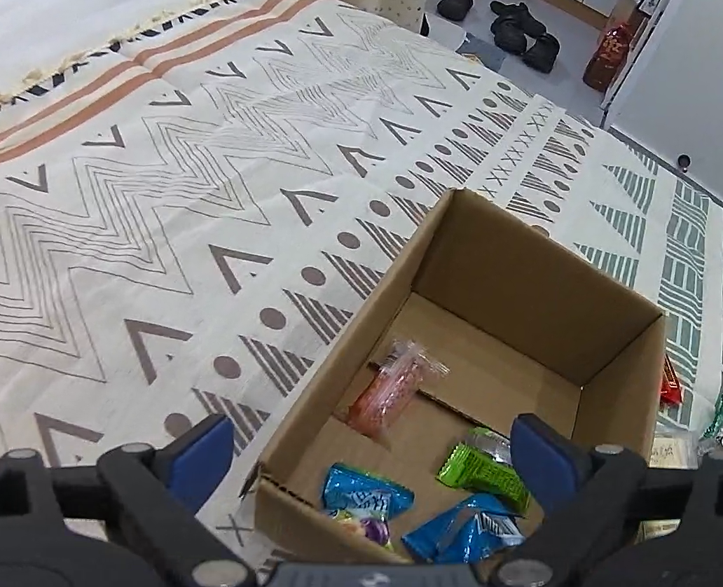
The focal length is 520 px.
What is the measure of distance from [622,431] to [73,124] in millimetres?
486

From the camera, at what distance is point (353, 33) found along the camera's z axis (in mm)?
600

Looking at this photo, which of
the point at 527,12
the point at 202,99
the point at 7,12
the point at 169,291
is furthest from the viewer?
the point at 527,12

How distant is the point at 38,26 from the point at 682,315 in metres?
0.787

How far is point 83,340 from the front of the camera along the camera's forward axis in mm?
284

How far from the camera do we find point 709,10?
104.1cm

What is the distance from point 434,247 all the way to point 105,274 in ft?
0.704

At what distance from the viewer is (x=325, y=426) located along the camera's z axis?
10.90 inches

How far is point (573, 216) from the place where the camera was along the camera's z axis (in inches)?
18.55

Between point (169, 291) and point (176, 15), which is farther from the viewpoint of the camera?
point (176, 15)

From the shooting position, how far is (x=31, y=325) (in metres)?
0.279

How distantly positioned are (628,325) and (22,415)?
36.1 centimetres

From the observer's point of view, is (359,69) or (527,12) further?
(527,12)

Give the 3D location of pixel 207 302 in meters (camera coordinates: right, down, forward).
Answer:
(-0.098, 0.005, 0.320)

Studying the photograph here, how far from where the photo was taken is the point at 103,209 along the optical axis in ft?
1.145

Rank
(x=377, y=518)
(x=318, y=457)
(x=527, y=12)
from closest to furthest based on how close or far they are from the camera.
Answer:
(x=377, y=518) < (x=318, y=457) < (x=527, y=12)

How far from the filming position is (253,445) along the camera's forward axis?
274 mm

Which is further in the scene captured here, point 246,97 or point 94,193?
point 246,97

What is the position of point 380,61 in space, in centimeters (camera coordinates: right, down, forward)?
(2.1, -27.3, 57.2)

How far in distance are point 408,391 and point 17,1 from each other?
739 millimetres

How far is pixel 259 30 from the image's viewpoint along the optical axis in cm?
56.7

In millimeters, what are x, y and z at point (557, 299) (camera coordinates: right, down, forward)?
(118, 4, 299)

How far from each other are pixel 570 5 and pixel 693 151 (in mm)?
1287
